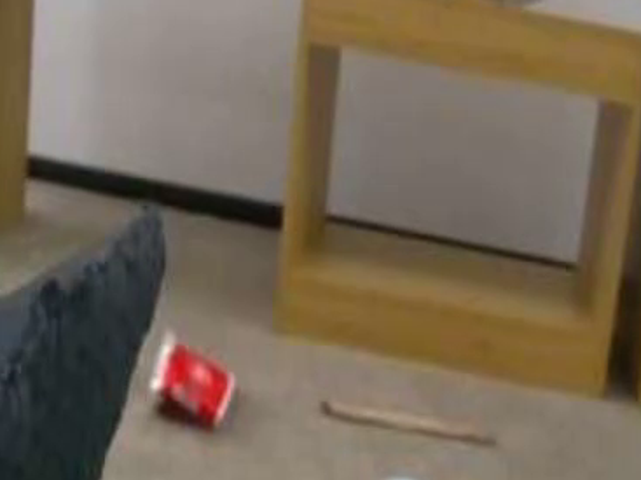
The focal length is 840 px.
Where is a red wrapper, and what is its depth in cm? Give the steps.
Pixel: (192, 390)
Edge pixels: (156, 370), (232, 396)
Span in pixels = √((232 − 156)² + (396 − 370)²) = 80 px
Real span ≈ 10.5 cm
Distance = focal length × real span ÷ span in pixels = 840 × 10.5 ÷ 80 = 110.2 cm
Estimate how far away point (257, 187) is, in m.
2.099
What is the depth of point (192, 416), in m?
1.159
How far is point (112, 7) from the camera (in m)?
2.067
